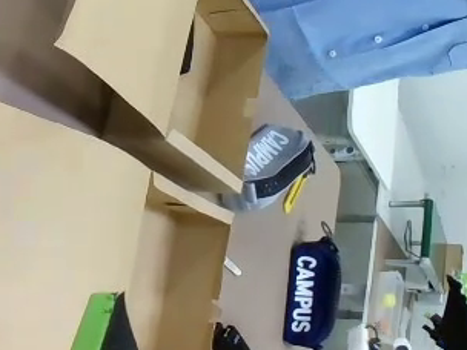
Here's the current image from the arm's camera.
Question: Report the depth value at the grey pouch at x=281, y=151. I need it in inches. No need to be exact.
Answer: about 36 in

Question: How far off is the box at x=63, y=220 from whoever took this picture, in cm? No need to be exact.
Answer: about 42 cm

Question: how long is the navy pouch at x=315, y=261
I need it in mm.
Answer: about 219 mm

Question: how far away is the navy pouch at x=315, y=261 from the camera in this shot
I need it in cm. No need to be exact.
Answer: about 110 cm

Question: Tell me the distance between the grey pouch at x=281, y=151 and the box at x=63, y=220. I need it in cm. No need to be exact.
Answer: about 54 cm

